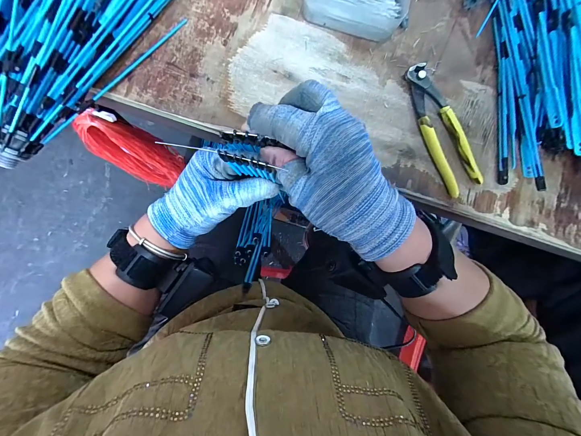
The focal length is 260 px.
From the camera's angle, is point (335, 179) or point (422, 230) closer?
point (335, 179)

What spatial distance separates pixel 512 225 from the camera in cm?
33.6

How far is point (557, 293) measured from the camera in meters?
0.645

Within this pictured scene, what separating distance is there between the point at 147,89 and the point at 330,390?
0.331 metres

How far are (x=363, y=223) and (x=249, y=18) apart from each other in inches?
11.42

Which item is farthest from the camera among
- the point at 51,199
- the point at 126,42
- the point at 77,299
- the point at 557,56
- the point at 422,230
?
the point at 51,199

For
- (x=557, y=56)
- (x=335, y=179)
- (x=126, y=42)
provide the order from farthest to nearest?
(x=557, y=56) → (x=126, y=42) → (x=335, y=179)

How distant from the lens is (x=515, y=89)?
336mm

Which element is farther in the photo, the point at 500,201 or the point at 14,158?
the point at 500,201

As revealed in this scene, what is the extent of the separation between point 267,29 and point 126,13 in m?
0.146

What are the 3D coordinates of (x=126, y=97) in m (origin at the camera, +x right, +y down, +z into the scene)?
(-0.175, -0.129, 0.277)

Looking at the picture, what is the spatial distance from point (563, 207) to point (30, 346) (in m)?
0.613

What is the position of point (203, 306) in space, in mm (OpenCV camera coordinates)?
(-122, 123, 361)

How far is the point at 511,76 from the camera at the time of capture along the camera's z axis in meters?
0.340

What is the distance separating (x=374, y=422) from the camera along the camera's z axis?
0.513ft

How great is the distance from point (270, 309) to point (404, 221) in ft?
0.545

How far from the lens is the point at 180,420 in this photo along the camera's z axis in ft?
0.466

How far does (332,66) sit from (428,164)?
0.171 meters

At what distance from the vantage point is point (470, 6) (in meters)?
0.351

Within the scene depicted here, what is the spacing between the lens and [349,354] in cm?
19.7

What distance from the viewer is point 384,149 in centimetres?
32.1

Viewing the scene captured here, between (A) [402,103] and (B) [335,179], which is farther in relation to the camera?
(A) [402,103]

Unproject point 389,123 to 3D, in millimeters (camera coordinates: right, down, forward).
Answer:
(124, -118, 324)
